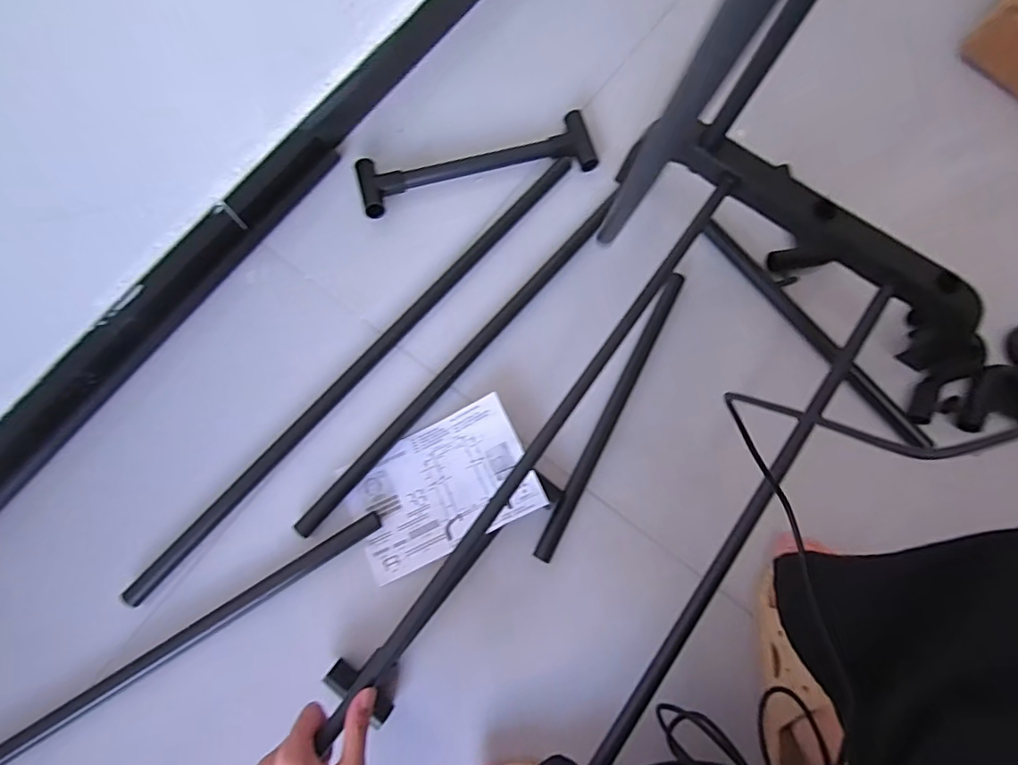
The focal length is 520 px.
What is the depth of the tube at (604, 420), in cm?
61.1
